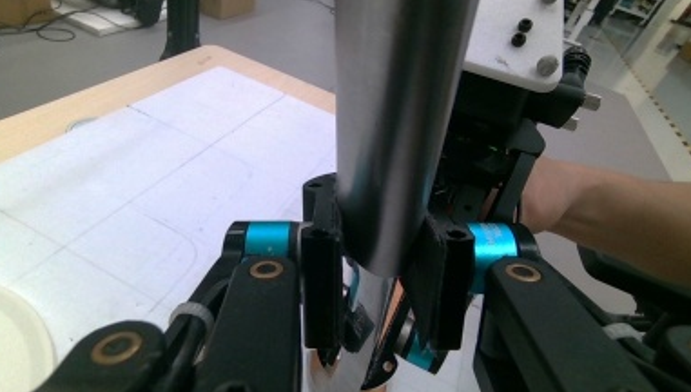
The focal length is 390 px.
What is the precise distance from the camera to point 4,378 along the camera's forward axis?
23.7 centimetres

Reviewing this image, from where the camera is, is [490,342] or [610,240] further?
[610,240]

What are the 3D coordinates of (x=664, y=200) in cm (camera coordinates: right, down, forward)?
(21.4, 0.3, 27.0)

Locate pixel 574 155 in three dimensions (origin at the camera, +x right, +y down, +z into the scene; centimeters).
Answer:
(126.0, -22.7, 220.0)

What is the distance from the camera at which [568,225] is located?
0.849ft

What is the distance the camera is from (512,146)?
0.174 meters

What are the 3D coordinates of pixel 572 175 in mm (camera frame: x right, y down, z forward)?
(140, -13, 247)

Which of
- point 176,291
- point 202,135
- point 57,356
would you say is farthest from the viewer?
point 202,135

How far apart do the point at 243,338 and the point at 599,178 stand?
0.881 feet

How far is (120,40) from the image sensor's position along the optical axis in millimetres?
1902

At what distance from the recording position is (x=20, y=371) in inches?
9.54

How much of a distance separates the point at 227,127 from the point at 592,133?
8.715 ft

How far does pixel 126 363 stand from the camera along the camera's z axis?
51mm

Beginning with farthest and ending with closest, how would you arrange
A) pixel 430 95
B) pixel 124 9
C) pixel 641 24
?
pixel 641 24 > pixel 124 9 > pixel 430 95

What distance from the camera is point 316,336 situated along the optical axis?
8.4 cm

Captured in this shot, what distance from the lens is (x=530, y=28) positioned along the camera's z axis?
12.3 cm

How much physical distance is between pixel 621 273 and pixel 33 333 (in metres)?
0.474

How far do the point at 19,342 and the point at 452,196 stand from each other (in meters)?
0.292

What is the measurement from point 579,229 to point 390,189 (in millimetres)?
236

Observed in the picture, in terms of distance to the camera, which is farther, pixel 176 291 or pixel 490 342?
pixel 176 291

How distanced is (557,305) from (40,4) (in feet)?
8.180

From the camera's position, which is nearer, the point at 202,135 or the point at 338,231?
the point at 338,231

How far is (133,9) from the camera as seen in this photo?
2.040 metres
